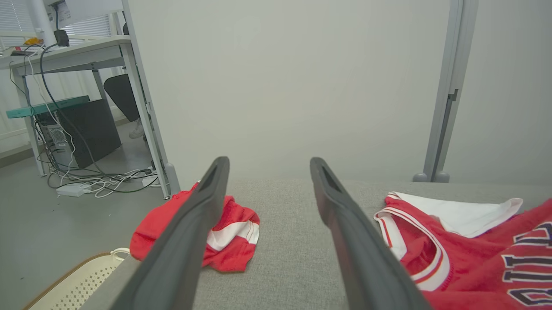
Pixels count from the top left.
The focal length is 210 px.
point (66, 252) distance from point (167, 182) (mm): 471
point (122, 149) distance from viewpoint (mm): 1862
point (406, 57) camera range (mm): 573
